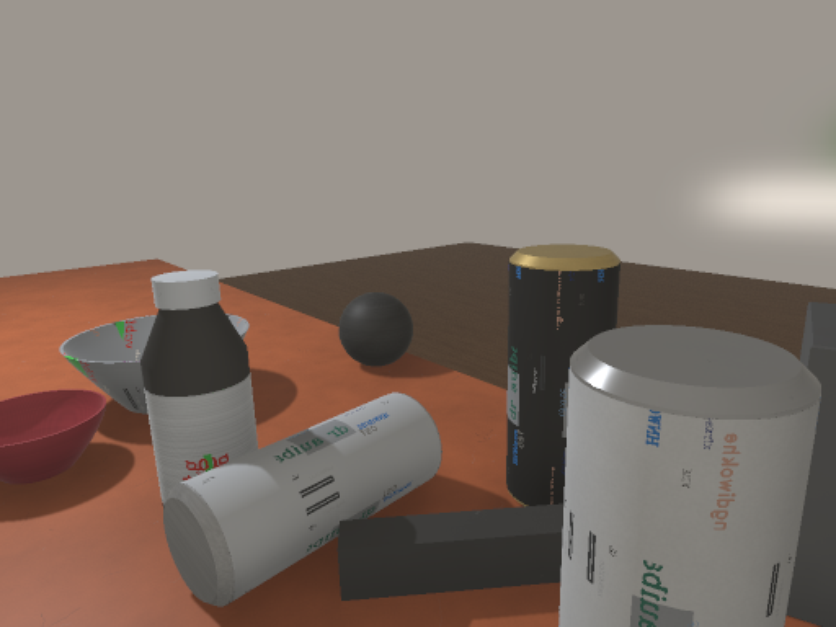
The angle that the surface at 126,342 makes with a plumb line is 33 deg.
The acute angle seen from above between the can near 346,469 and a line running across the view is 48 deg.
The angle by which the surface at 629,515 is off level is 90 deg.
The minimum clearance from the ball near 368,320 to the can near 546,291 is 7.3 inches.
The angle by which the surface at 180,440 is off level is 90 deg.
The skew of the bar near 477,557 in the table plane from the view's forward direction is 85 deg.
